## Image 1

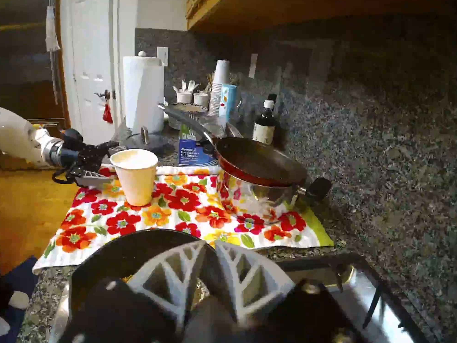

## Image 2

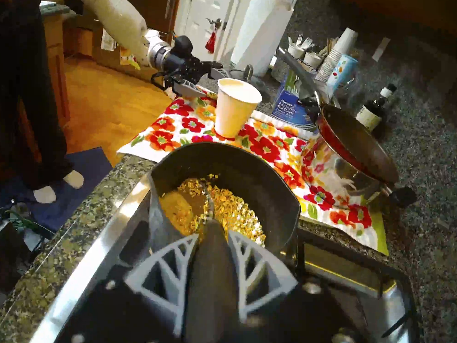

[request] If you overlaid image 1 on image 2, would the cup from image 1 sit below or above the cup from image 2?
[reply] below
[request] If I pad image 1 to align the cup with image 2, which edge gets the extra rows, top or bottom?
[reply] bottom
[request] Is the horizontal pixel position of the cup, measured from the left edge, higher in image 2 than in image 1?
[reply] yes
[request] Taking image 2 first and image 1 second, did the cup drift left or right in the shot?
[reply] left
